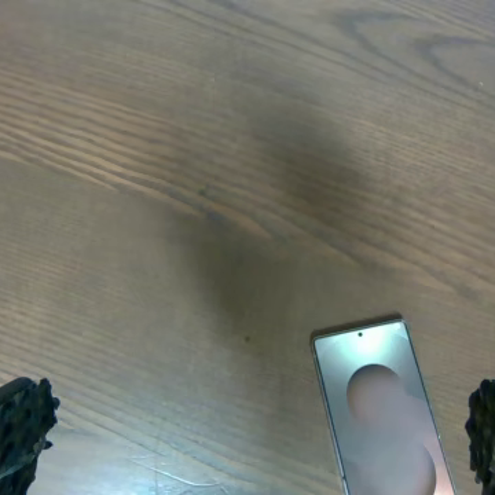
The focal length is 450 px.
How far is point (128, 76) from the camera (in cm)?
41.8
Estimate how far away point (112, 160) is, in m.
0.39
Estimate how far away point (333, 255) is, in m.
0.38
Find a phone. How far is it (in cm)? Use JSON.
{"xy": [385, 433], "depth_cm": 33.6}
